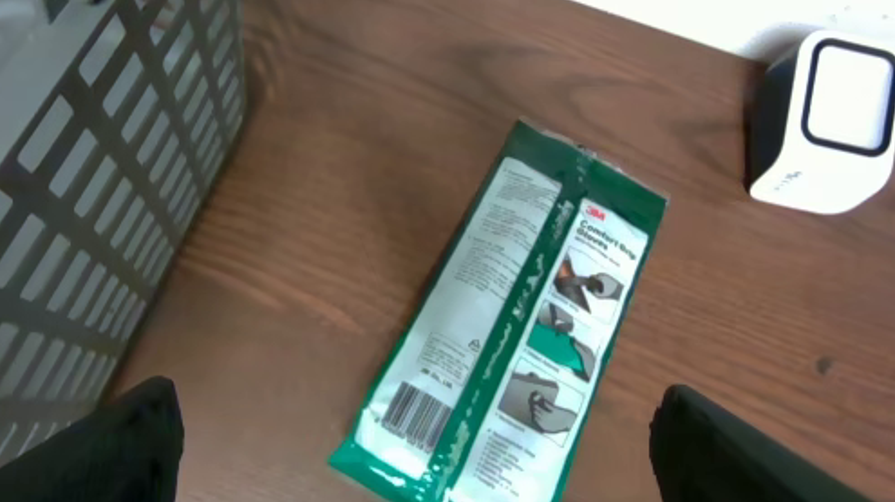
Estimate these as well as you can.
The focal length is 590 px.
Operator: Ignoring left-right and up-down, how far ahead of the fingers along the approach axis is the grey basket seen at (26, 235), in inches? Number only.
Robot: 4.3
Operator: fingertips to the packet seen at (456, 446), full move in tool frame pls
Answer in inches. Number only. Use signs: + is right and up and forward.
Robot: 0.9, -8.6, 7.5
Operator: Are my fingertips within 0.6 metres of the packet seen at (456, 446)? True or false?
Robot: True.
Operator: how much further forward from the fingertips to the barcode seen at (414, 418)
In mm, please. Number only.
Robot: 201
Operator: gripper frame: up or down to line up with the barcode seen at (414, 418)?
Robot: down
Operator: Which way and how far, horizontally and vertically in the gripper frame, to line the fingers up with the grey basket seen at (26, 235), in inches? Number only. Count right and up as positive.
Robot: -5.5, -1.0
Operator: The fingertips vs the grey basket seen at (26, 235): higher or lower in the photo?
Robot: Lower.
